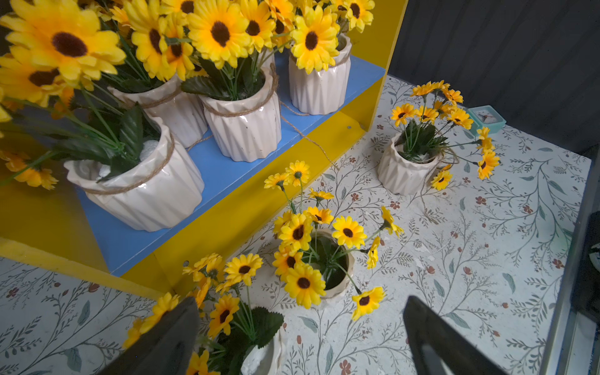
Q1. Which side of centre would the blue board near <126, 245> appear on in a copy of this photo wrongly mirrored left-to-right twice, left or right?
A1. left

Q2. Between saying the blue board near <126, 245> is on the photo's right and saying it is on the photo's left, which is accurate, the first or the second?
A2. the second

